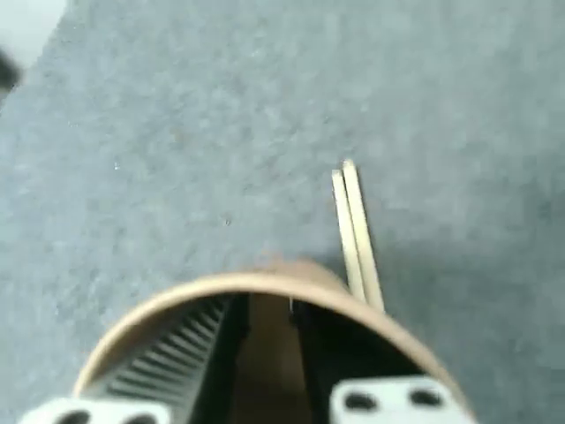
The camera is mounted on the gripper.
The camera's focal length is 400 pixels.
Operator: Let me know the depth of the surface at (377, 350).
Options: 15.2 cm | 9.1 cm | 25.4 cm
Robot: 9.1 cm
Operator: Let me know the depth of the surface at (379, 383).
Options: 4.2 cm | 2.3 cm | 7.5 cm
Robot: 7.5 cm
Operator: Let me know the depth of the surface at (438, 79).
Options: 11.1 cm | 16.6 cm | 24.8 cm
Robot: 16.6 cm
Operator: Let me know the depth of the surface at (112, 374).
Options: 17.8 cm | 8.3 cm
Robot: 8.3 cm
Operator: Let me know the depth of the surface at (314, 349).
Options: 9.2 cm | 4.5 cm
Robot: 9.2 cm
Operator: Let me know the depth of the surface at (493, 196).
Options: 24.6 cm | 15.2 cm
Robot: 15.2 cm
